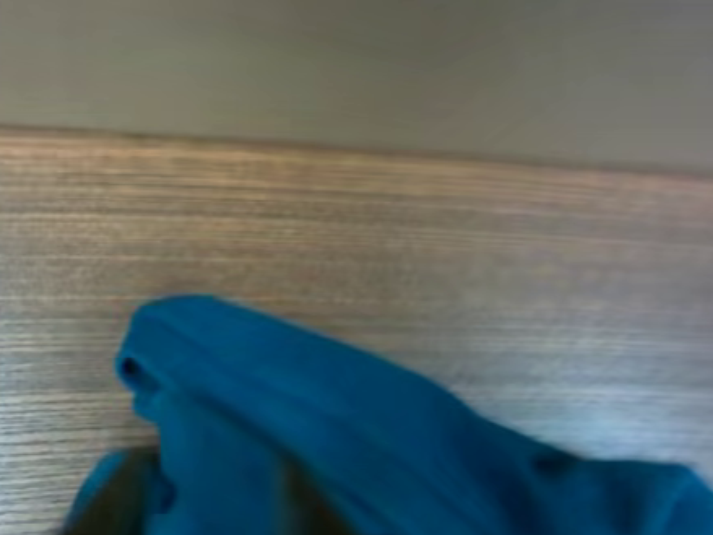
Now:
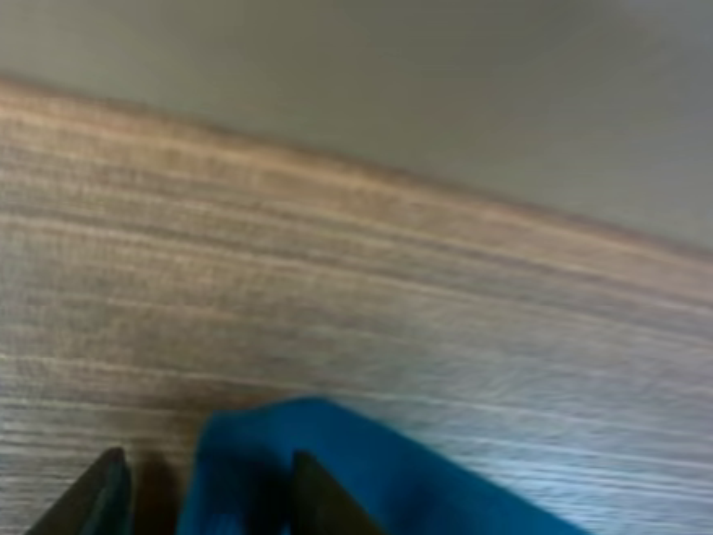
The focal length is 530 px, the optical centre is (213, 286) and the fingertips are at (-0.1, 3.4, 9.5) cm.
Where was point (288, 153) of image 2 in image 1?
[187, 143]
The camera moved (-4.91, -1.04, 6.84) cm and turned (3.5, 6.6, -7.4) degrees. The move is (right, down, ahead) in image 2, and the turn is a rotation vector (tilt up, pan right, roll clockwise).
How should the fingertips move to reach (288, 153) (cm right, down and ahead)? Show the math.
Same point in image 1: (187, 143)
Lens distortion: small
Without the rotation = (187, 143) rotated by (-3.5, -6.6, 7.4) degrees = (143, 170)
Parallax in x = 143 - 288 = -145 px
Pixels from centre = 143 - 213 = -70 px
Depth = (focal length × move right - pixels from centre × move ahead) / parallax = (530 × (-4.91) - (-70) × 6.84) / (-145) = (-2602.3 - (-478.8)) / (-145) = -2123.5 / (-145) = 14.6 cm
Right of the camera = (x - centre x) × depth / focal length = (288 - 213) × 14.6 / 530 = 2.1 cm
Down from the camera = (y - centre y) × depth / focal length = (153 - 286) × 14.6 / 530 = -3.7 cm
Offset = (right, down, depth) - fingertips = (2.1, -3.7, 14.6) - (-0.1, 3.4, 9.5) = (2.2, -7.1, 5.1) cm
If I closed now, would that point be between the fingertips? no
